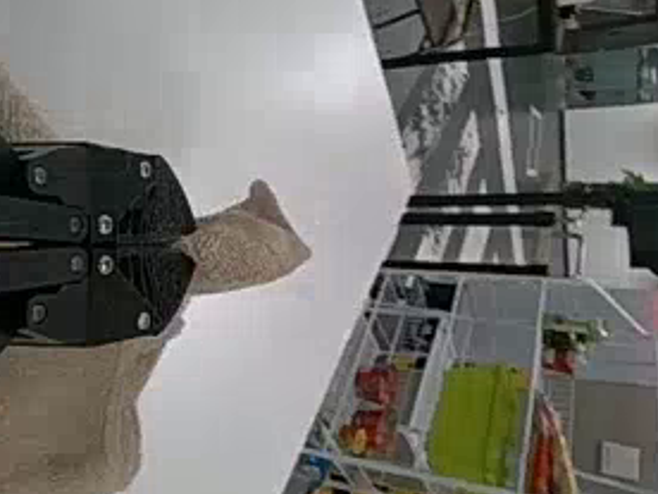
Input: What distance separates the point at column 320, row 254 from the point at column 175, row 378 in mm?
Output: 233 millimetres
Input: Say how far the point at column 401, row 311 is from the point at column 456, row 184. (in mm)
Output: 2331 millimetres
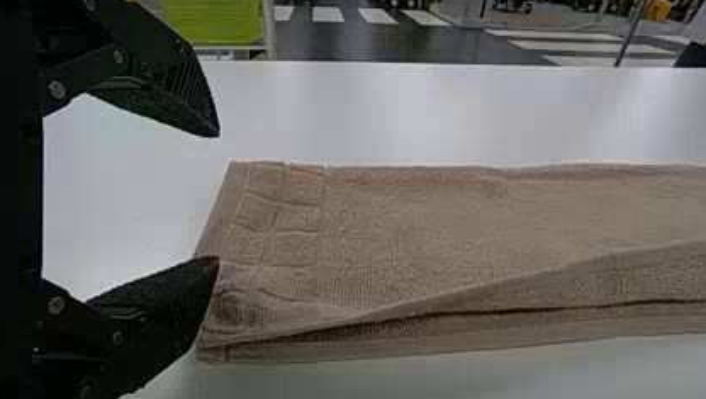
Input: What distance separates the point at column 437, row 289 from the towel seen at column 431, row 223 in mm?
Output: 62 millimetres
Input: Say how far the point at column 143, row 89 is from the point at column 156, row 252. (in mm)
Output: 131 millimetres
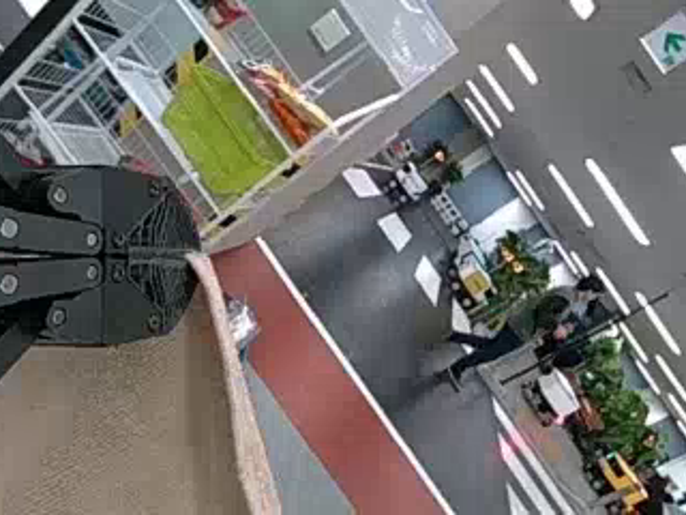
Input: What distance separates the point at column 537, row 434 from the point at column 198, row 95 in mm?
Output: 6921 millimetres
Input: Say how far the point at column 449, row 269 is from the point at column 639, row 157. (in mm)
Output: 5127 millimetres
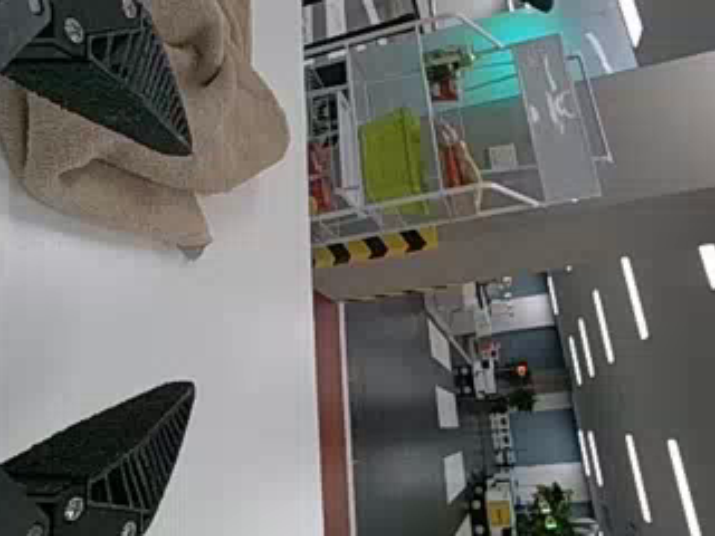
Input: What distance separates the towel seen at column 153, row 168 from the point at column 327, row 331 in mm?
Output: 2667 millimetres
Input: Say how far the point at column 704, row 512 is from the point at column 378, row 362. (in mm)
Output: 3785 millimetres
